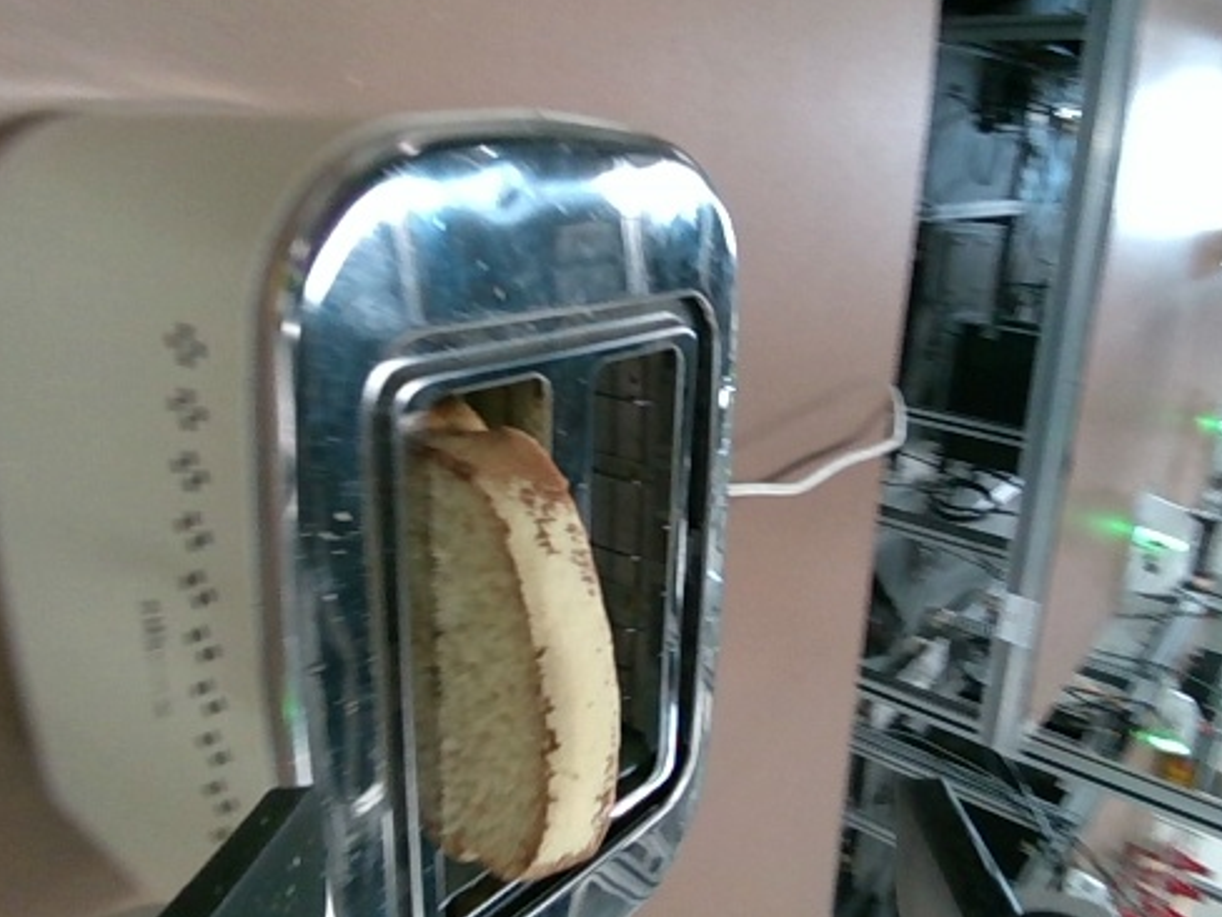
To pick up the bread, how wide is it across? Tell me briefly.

The bread: about 43 mm.

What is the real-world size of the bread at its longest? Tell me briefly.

Probably 102 mm.

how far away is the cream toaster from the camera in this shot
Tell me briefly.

Roughly 216 mm from the viewpoint.

